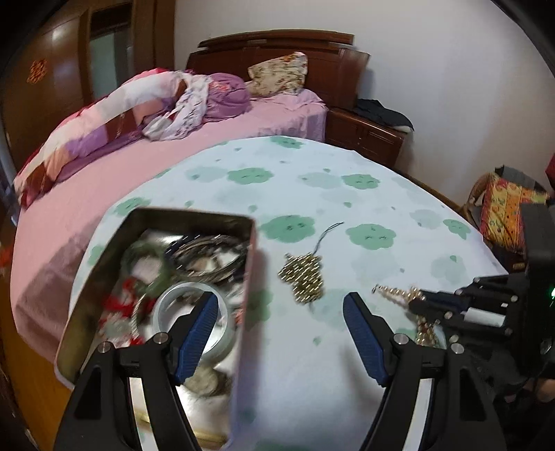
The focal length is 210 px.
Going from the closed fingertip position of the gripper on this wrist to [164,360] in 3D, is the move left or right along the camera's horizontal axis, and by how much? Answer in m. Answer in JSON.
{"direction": "left", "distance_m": 0.043}

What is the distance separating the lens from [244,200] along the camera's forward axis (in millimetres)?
285

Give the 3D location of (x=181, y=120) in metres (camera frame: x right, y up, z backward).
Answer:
(-0.434, 0.523, -0.766)

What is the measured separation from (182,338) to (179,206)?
9.31 inches

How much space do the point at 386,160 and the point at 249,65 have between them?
1413 mm

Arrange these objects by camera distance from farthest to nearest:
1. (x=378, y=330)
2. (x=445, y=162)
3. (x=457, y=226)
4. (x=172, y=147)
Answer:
(x=445, y=162)
(x=172, y=147)
(x=457, y=226)
(x=378, y=330)

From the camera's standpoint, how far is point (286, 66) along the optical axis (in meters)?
1.15

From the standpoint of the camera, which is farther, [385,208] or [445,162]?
[445,162]

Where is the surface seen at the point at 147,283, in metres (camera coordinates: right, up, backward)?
(-0.137, -0.046, -0.186)

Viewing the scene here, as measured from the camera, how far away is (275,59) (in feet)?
3.86

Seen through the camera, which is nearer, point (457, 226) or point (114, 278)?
point (114, 278)

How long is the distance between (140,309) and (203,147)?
731 millimetres

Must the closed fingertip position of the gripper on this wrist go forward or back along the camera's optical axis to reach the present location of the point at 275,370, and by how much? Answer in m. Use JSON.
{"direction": "forward", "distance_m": 0.021}

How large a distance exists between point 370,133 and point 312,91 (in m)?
0.55

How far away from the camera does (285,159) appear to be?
35.7cm

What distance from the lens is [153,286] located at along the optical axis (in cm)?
17.2

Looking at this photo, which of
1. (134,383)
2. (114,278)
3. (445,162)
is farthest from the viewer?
(445,162)

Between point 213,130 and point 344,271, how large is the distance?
89.5 centimetres

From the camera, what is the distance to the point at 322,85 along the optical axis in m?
1.21

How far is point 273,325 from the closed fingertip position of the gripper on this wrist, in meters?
0.07

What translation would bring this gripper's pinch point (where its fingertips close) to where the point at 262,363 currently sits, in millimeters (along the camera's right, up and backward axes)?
(-14, -68, -24)

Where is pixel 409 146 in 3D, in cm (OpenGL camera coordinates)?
(100.9, 71.4, -131.8)

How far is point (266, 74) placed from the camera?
119.2 cm

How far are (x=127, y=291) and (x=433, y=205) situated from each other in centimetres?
45.6

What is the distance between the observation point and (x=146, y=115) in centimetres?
73.8

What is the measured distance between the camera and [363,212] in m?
0.29
